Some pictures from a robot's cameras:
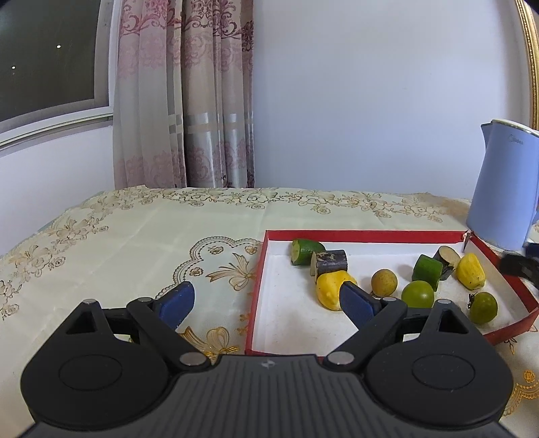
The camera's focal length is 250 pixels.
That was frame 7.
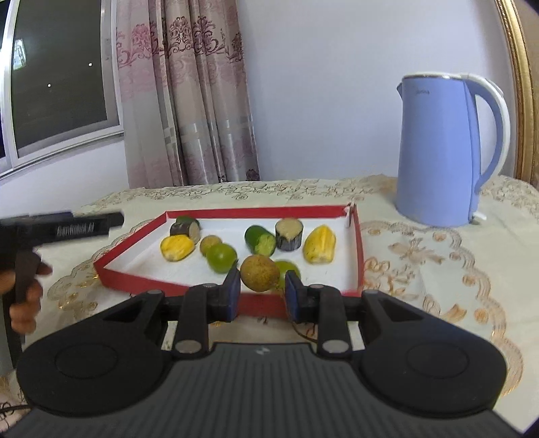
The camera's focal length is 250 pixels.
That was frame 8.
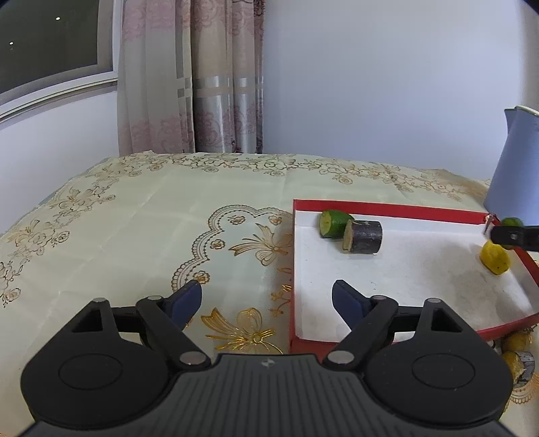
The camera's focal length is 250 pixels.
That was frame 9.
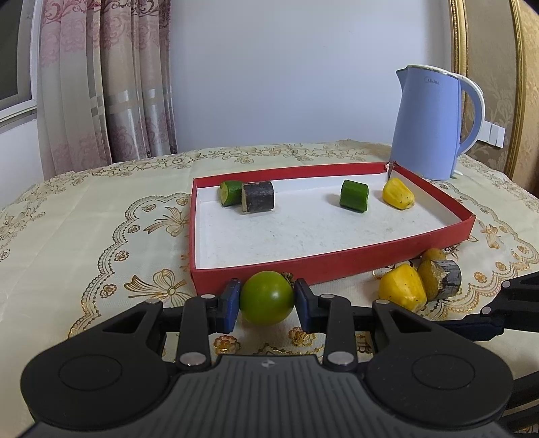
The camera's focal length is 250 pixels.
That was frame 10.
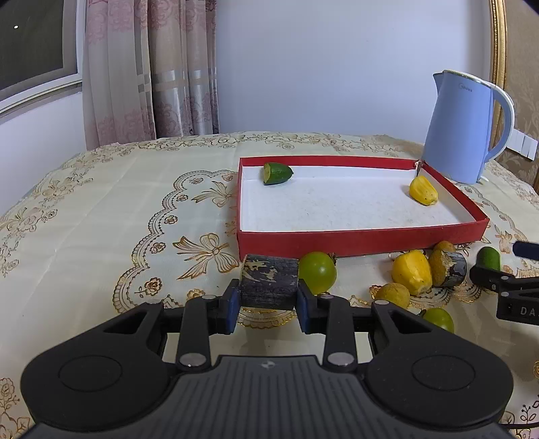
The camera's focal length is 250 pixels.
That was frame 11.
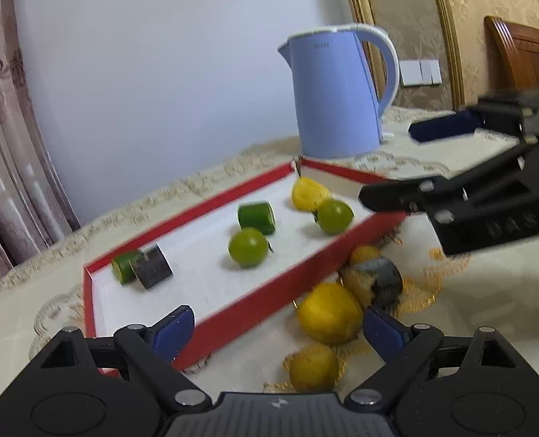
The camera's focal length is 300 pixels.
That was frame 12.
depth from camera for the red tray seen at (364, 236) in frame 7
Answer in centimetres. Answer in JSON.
{"estimate_cm": 31.2}
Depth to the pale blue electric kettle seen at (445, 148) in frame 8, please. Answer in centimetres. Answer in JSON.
{"estimate_cm": 27.7}
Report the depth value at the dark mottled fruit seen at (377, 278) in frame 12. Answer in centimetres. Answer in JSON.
{"estimate_cm": 18.4}
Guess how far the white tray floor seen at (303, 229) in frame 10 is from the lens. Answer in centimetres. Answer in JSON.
{"estimate_cm": 26.8}
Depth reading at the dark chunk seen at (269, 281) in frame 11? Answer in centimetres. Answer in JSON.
{"estimate_cm": 13.4}
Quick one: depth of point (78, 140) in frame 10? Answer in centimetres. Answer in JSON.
{"estimate_cm": 58.9}
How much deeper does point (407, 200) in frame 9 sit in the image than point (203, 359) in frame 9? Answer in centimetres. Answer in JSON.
{"estimate_cm": 31.0}
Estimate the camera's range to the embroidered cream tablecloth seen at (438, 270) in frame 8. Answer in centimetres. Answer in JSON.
{"estimate_cm": 22.5}
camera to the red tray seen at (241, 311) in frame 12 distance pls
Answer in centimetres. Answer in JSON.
{"estimate_cm": 19.2}
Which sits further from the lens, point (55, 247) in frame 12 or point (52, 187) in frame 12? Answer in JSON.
{"estimate": "point (52, 187) in frame 12"}
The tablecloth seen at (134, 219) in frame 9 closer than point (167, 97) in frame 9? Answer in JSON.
{"estimate": true}
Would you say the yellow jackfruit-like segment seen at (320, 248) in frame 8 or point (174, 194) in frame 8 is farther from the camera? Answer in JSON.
{"estimate": "point (174, 194) in frame 8"}
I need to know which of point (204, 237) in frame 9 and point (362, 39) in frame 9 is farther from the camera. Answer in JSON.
{"estimate": "point (362, 39) in frame 9"}
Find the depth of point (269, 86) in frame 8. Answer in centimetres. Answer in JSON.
{"estimate_cm": 117.7}
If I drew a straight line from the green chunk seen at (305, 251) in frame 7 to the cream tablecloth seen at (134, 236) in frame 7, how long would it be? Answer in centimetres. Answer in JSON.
{"estimate_cm": 27.0}
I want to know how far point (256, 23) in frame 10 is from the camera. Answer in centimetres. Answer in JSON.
{"estimate_cm": 84.8}
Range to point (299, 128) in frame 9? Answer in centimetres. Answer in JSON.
{"estimate_cm": 112.9}
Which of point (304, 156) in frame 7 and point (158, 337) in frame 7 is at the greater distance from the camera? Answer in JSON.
{"estimate": "point (304, 156) in frame 7"}
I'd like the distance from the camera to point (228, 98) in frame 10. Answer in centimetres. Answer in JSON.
{"estimate_cm": 105.9}
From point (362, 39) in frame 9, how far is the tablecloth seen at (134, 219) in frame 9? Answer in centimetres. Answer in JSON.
{"estimate_cm": 105.3}
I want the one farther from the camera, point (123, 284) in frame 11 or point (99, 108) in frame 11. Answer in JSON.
{"estimate": "point (99, 108) in frame 11"}
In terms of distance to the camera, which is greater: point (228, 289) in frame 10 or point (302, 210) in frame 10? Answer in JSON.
{"estimate": "point (302, 210) in frame 10"}
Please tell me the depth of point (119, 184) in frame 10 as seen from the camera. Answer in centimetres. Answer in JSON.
{"estimate_cm": 39.4}
